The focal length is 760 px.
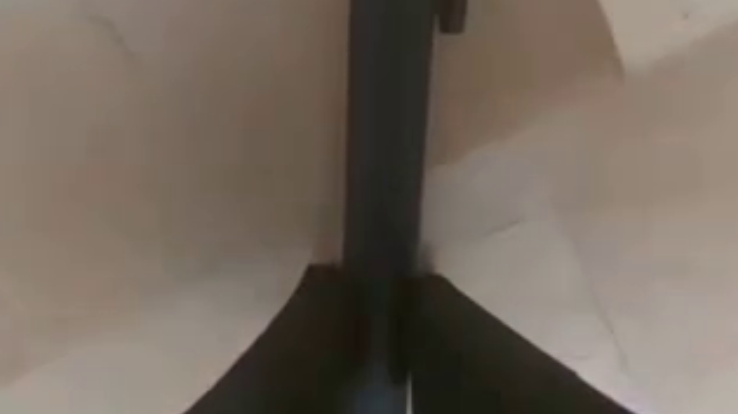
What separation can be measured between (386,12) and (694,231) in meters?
0.06

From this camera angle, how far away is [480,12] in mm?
96

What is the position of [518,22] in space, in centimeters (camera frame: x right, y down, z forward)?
(1.9, -2.4, 9.8)

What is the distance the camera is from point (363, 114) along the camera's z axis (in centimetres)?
9.6

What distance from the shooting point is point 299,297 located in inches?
3.55

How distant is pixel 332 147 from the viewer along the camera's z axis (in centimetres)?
10.0

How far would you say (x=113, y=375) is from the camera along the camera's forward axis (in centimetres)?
10.9

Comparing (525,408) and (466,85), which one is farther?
(466,85)

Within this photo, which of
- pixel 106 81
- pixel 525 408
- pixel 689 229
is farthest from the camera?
pixel 689 229

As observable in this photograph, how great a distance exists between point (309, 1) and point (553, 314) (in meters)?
0.06

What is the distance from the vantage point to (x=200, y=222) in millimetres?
102

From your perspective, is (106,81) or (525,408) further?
(106,81)

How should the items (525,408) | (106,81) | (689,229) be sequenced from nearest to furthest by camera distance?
(525,408) < (106,81) < (689,229)

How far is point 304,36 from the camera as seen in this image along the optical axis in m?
0.09

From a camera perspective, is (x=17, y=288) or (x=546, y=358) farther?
(x=17, y=288)

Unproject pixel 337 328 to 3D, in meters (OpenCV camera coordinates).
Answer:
(-0.004, 0.013, 0.084)

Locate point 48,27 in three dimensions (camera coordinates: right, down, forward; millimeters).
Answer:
(-39, -22, 88)

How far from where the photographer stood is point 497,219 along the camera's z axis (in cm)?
10.9

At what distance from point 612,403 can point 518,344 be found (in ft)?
0.04

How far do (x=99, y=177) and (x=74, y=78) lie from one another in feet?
0.04

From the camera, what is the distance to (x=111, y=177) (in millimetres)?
97

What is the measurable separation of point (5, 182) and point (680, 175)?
0.09 metres

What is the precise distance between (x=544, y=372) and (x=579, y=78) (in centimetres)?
4.5
